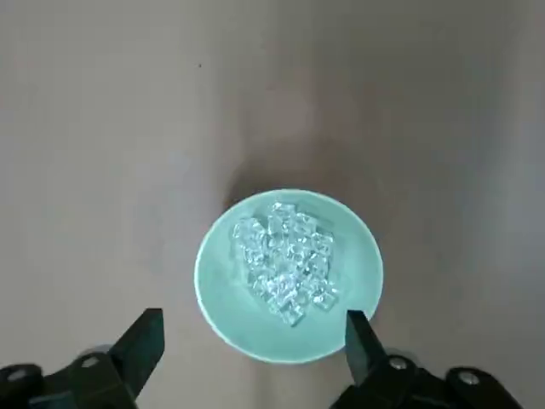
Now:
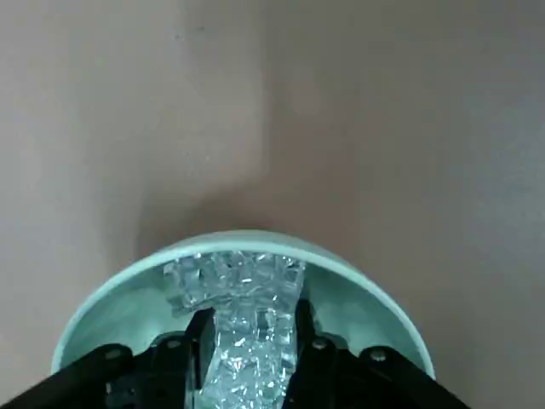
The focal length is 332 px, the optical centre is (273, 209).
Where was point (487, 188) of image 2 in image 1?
[418, 180]
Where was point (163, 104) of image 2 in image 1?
[246, 129]
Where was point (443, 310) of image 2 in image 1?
[396, 251]
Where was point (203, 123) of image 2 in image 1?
[267, 139]
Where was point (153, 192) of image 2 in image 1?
[236, 175]
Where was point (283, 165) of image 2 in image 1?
[307, 163]
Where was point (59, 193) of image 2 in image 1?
[184, 174]
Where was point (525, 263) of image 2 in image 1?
[442, 224]
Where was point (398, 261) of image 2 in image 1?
[369, 220]
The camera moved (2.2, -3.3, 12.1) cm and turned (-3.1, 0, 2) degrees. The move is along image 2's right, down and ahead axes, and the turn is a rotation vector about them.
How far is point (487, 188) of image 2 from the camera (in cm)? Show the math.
Same point in image 1: (418, 180)
Lens distortion: small
Without the rotation = (418, 180) rotated by (3.1, 0, -2) degrees = (418, 157)
Disparity in x = 418 - 487 = -69 px
Pixels from centre = 418 - 273 = 145 px
Depth = (focal length × move right - pixels from centre × move ahead) / disparity = (332 × 2.2 - 145 × 12.1) / (-69) = (730.4 - 1754.5) / (-69) = -1024.1 / (-69) = 14.8 cm
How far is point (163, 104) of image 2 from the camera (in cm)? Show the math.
Same point in image 1: (246, 129)
Lens distortion: small
Without the rotation = (246, 129) rotated by (3.1, 0, -2) degrees = (242, 111)
Disparity in x = 242 - 163 = 79 px
Pixels from centre = 242 - 273 = -31 px
Depth = (focal length × move right - pixels from centre × move ahead) / disparity = (332 × 2.2 - (-31) × 12.1) / 79 = (730.4 - (-375.1)) / 79 = 1105.5 / 79 = 14.0 cm
